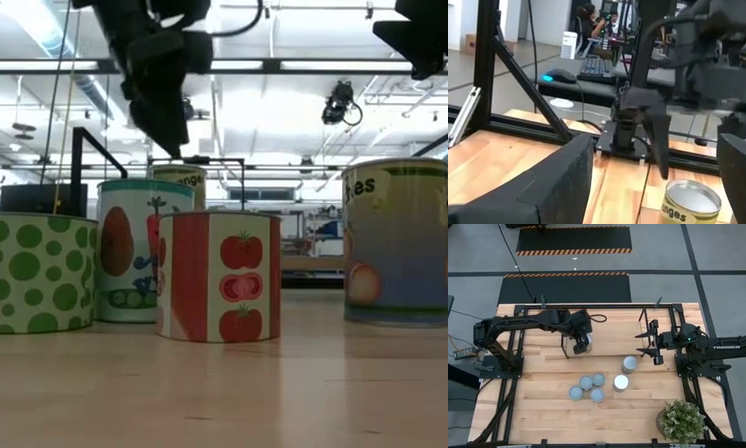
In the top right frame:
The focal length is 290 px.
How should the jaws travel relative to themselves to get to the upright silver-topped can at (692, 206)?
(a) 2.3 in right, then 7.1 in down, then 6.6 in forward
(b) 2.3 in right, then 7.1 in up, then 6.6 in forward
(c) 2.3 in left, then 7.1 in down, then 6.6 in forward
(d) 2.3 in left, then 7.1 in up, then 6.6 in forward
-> (a) 2.3 in right, then 7.1 in down, then 6.6 in forward
